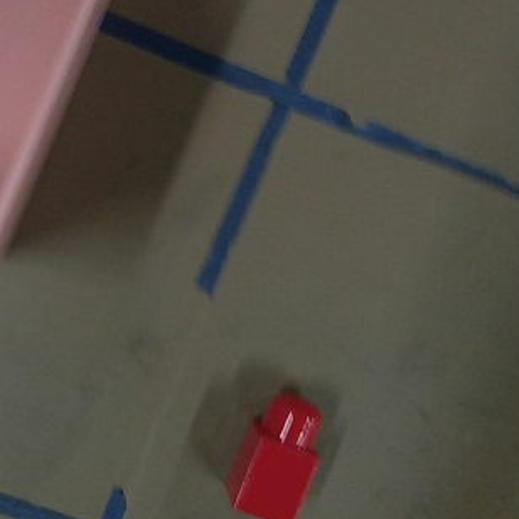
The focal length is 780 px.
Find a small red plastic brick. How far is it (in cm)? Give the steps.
Location: (277, 462)
Opposite edges: (256, 515), (303, 397)
Size in pixels = sqrt((303 - 256)^2 + (515 - 397)^2) = 127 px
True size: about 5.9 cm
Depth = focal length * true size / size in pixels = 780 * 5.9 / 127 = 36.2 cm
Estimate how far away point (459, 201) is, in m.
0.392
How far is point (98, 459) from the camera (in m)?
0.388
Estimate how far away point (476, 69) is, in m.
0.386
